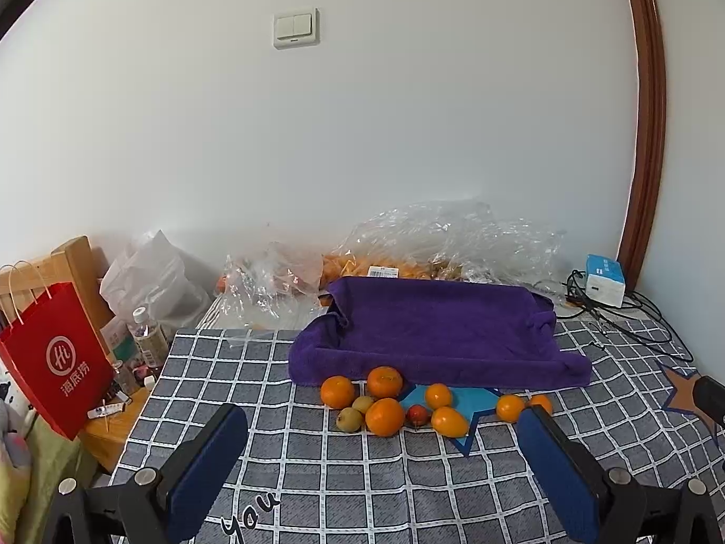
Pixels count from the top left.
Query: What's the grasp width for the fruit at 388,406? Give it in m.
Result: 0.041 m
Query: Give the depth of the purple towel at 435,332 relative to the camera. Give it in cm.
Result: 48.3 cm
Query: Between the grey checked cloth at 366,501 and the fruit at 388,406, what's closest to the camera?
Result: The grey checked cloth
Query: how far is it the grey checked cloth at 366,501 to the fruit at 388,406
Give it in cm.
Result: 10.1 cm
